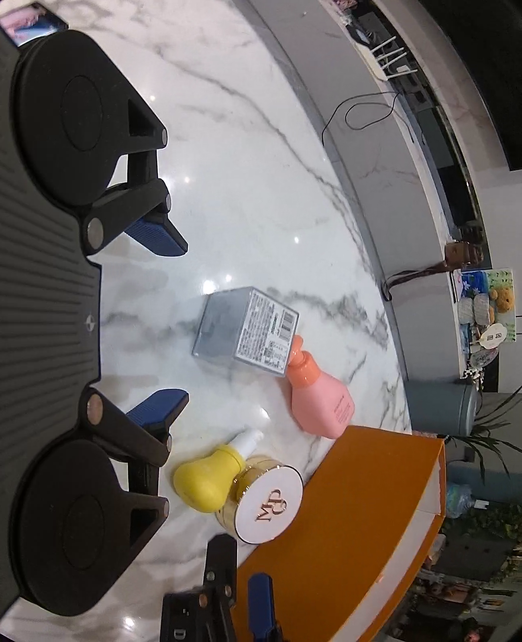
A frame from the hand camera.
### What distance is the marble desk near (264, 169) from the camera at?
The estimated depth of the marble desk near (264, 169) from the camera is 25.2 cm.

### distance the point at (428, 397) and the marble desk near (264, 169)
As the crow flies, the point at (428, 397) to the marble desk near (264, 169) is 130.4 cm.

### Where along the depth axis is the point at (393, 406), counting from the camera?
The picture puts the point at (393, 406) at a depth of 39.9 cm.

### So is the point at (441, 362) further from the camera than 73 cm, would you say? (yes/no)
Yes

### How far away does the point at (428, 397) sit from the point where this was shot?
The camera sees the point at (428, 397) at a depth of 117.4 cm.

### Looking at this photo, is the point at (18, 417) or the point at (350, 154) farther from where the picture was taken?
For the point at (18, 417) versus the point at (350, 154), the deeper object is the point at (350, 154).

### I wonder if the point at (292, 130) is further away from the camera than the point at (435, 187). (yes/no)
No

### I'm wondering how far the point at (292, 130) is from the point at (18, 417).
The direct distance between the point at (18, 417) and the point at (292, 130) works out to 34.7 cm.

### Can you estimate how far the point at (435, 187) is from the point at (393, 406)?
The Euclidean distance from the point at (393, 406) to the point at (435, 187) measures 117.9 cm.

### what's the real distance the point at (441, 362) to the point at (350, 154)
The actual distance between the point at (441, 362) and the point at (350, 154) is close to 102.7 cm.

